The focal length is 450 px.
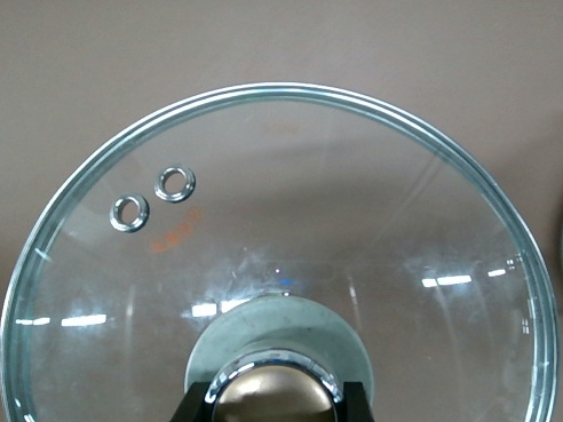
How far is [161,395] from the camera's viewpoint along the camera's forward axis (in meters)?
0.209

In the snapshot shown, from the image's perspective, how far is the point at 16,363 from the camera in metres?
0.192

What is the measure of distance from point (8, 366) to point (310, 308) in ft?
0.440

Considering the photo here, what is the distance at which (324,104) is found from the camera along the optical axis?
191mm

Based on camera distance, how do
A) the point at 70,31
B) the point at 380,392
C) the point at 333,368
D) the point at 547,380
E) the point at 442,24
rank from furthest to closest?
the point at 70,31 > the point at 442,24 > the point at 380,392 > the point at 547,380 > the point at 333,368

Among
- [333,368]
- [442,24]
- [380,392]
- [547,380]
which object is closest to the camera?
[333,368]

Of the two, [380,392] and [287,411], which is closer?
[287,411]

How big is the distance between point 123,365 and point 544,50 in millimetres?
429

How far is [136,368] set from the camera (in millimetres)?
210

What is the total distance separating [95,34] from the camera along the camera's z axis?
43.5 centimetres

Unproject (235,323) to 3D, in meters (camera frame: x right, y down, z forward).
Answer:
(-0.017, 0.041, 0.160)

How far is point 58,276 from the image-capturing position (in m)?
0.200

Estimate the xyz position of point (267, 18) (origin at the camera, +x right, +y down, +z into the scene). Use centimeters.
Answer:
(-1.3, -17.6, 41.8)

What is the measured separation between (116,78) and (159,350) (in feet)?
1.029

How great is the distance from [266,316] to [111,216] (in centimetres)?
9.4

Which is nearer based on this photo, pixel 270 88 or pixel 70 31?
pixel 270 88

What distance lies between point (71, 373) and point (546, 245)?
433 millimetres

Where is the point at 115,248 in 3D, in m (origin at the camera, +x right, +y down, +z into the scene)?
(-0.078, 0.018, 0.211)

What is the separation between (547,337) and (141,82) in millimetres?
398

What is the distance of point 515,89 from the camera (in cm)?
40.8

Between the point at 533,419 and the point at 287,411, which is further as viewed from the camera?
the point at 533,419

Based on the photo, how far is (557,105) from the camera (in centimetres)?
40.7

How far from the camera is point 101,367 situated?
0.678ft
